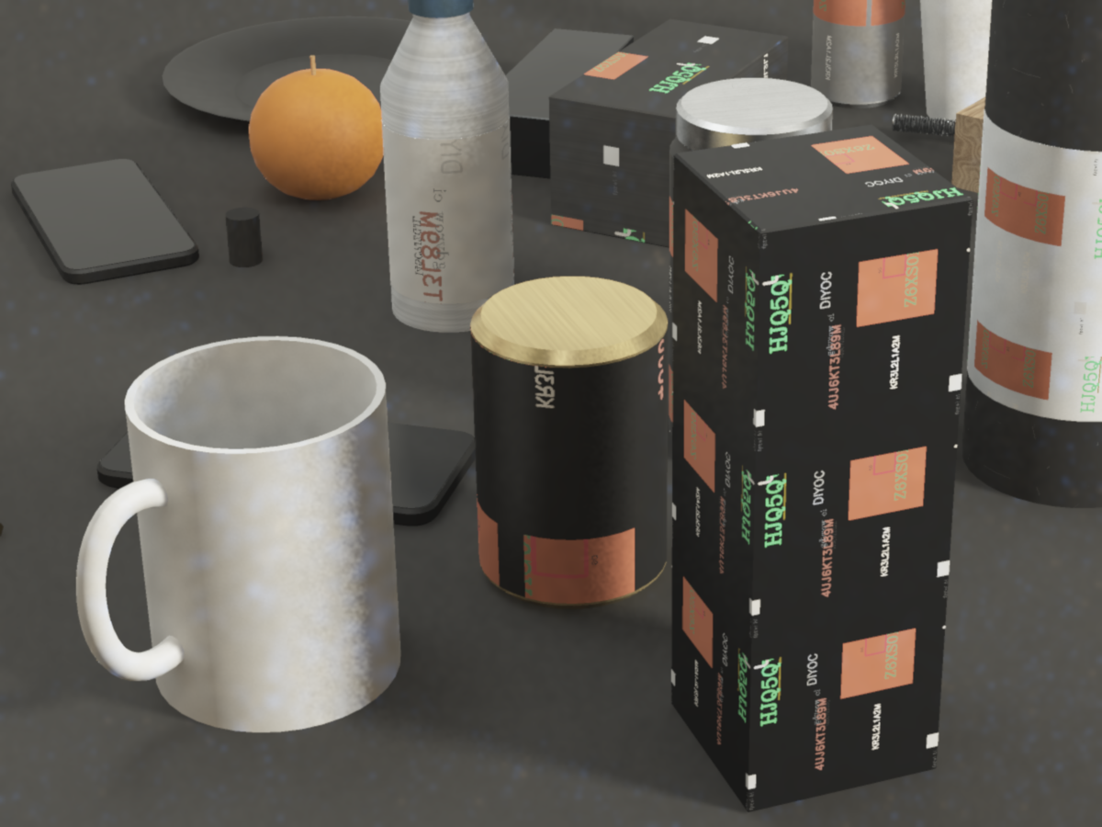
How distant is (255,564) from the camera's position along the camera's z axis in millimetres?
823

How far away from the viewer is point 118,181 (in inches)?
51.42

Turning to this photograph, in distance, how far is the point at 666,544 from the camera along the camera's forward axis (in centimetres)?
94.1

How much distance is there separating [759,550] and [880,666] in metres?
0.070

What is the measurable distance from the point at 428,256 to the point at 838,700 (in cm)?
40.2

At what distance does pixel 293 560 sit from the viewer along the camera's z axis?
2.707 ft

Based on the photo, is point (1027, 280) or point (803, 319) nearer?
point (803, 319)

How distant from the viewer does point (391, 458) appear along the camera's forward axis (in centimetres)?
101.8

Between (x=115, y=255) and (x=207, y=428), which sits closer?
(x=207, y=428)

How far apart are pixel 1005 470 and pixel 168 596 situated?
0.356 m

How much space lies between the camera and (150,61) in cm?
150.9

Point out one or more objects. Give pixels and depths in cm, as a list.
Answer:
- box (637, 124): 120.9 cm
- can (570, 440): 88.6 cm

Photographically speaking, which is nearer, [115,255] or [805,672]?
[805,672]

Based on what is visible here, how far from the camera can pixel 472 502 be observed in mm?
1000

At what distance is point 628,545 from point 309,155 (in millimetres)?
421

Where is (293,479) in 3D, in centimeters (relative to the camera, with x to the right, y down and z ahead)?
(-8.7, 2.2, 81.1)

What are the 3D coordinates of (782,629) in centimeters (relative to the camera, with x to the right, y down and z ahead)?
(7.5, 7.0, 77.8)

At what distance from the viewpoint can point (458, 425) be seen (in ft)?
3.481
